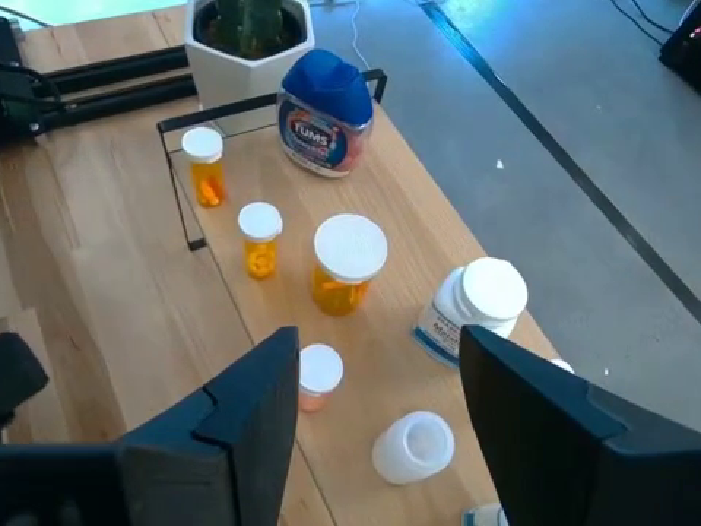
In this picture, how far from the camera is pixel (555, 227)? Somewhere near 172.0 centimeters.
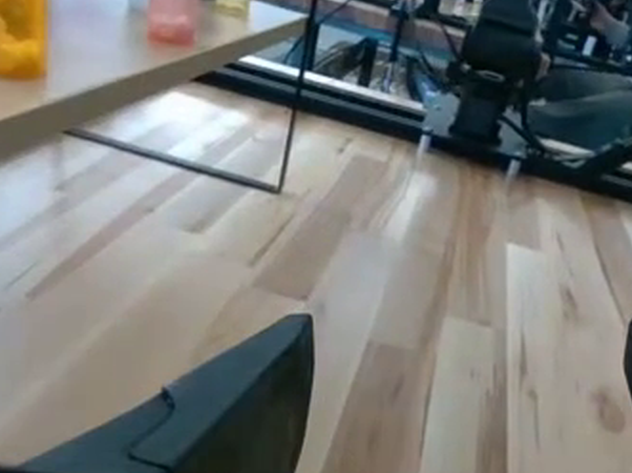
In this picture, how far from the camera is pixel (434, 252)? Somewhere near 48.9 centimeters.
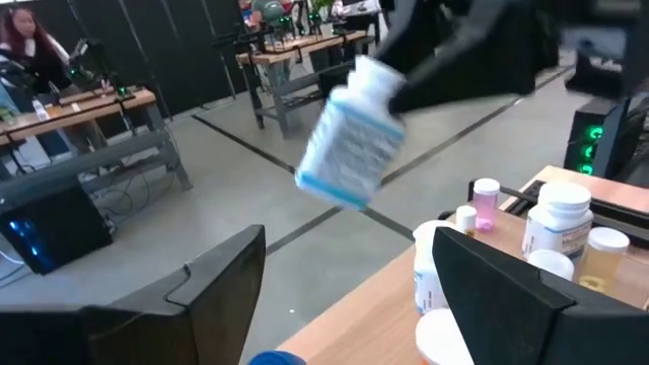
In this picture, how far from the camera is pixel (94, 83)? Somewhere near 251.3 centimeters.
